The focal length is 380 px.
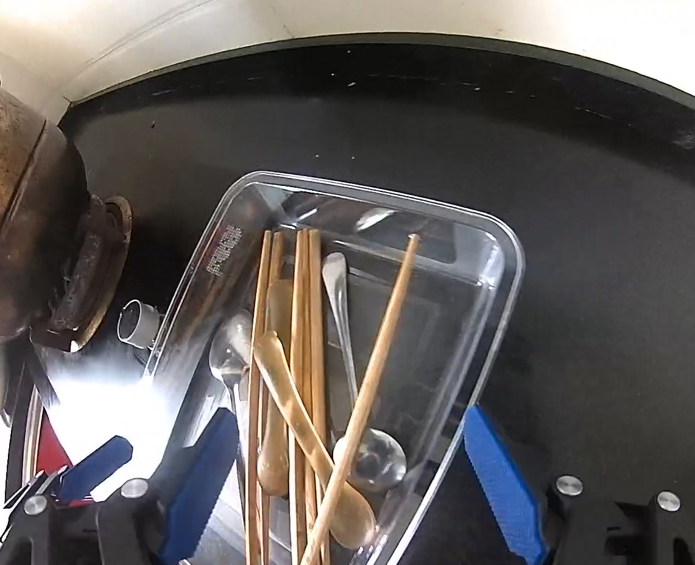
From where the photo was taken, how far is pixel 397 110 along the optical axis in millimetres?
286

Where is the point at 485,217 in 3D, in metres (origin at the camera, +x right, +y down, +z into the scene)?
(0.067, -0.033, 0.172)

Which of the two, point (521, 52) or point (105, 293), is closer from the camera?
point (521, 52)

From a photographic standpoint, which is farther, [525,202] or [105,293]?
[105,293]

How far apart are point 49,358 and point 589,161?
655 mm

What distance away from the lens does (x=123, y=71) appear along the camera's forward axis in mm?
519

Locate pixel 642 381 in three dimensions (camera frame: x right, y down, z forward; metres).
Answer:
(0.165, 0.049, 0.155)

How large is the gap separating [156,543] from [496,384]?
0.181 m

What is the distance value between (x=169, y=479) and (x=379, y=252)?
19.1cm

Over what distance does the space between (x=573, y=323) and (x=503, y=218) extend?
79 mm

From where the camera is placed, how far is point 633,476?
138 millimetres

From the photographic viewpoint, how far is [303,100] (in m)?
0.336

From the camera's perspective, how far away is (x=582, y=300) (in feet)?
0.608

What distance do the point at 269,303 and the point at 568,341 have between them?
187mm

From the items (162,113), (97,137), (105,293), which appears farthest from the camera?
(97,137)

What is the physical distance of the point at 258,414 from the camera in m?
0.219

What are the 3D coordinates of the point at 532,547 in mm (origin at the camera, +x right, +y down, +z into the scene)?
(40, 55, 58)

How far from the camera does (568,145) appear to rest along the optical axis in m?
0.219

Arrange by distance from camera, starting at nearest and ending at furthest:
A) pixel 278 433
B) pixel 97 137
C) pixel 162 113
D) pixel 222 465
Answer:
pixel 222 465
pixel 278 433
pixel 162 113
pixel 97 137

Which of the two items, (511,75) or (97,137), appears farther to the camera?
(97,137)

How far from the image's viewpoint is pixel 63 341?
355mm

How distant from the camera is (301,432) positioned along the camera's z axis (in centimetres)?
20.2

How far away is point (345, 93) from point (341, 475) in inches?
12.23
